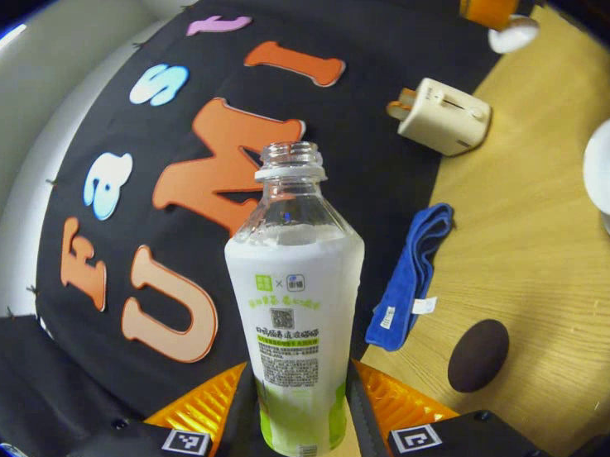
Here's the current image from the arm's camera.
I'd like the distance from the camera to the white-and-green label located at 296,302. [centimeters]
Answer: 10
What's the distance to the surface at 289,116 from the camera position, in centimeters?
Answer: 63
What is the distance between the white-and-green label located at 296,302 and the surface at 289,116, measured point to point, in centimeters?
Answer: 64
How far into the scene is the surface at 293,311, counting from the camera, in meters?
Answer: 0.10
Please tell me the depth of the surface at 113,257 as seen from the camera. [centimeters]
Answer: 67
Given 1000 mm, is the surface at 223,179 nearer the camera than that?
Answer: yes
